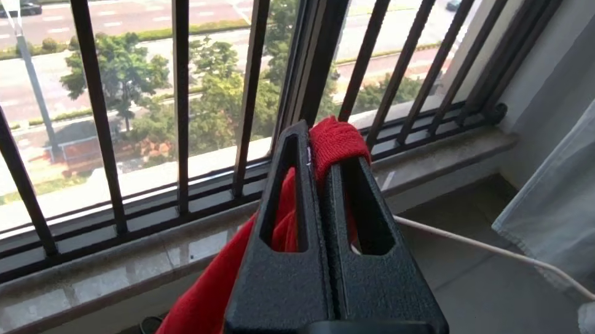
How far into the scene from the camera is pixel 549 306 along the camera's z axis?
1.272 metres

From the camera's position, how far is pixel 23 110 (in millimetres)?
549

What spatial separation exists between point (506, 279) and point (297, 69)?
1.008m

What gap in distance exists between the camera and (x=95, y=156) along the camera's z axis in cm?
68.1

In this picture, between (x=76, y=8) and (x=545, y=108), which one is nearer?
(x=76, y=8)

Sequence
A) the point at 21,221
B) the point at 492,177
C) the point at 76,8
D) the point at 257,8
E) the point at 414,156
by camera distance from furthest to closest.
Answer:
the point at 492,177 > the point at 414,156 > the point at 21,221 > the point at 257,8 > the point at 76,8

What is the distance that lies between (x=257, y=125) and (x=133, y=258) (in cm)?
38.6

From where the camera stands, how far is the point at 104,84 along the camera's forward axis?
58.8 centimetres

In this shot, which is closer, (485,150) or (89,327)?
(89,327)

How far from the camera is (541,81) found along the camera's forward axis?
119.6 centimetres

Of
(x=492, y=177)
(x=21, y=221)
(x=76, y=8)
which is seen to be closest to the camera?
(x=76, y=8)

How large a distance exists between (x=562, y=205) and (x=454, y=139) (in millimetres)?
537

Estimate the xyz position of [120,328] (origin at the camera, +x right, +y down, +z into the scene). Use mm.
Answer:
(-396, 359, 879)

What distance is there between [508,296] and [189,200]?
1.027 m

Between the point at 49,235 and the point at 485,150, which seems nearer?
the point at 49,235

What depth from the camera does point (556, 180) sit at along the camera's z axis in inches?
31.64

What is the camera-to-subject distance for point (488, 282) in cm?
129.5

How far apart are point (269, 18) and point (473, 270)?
3.475ft

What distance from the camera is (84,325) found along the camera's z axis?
2.614 ft

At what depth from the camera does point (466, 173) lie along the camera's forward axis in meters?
1.386

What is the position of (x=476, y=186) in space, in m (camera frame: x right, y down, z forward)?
(0.683, 0.073, 1.561)

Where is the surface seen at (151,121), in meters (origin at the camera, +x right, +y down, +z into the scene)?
(-0.260, -0.081, 0.693)

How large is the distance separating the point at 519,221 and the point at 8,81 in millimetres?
972
